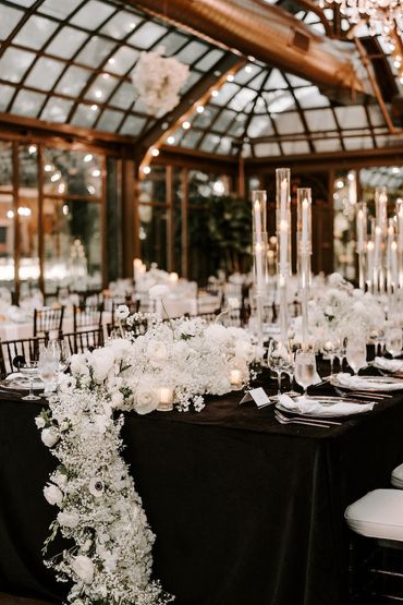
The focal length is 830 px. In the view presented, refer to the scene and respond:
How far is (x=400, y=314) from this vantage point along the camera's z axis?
5.67 metres

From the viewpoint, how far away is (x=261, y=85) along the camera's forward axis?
16.5 meters

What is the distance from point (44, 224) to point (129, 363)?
9.28m

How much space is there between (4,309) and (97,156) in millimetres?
5555

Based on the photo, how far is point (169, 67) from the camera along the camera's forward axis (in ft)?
32.7

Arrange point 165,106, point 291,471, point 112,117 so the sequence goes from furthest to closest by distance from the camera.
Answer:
point 112,117 > point 165,106 > point 291,471

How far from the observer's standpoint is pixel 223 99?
16060mm

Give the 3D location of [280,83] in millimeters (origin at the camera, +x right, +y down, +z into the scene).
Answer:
(1568, -4346, 16324)

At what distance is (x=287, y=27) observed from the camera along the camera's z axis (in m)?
9.96

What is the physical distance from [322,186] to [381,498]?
1411cm

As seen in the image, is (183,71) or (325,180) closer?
(183,71)

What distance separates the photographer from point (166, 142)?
591 inches

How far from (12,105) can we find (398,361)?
27.6 feet

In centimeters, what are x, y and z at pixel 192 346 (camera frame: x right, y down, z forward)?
(-4, 20, 372)

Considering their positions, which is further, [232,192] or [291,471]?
[232,192]

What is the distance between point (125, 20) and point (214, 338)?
9.22 meters

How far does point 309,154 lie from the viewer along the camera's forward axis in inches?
668

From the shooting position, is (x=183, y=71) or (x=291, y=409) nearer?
(x=291, y=409)

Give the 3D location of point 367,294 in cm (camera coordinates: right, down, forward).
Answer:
(117, -5, 580)

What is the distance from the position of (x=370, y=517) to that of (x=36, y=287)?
9650 millimetres

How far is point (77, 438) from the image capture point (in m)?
3.32

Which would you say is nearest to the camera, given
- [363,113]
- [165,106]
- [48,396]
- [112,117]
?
[48,396]

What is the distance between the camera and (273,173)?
58.4ft
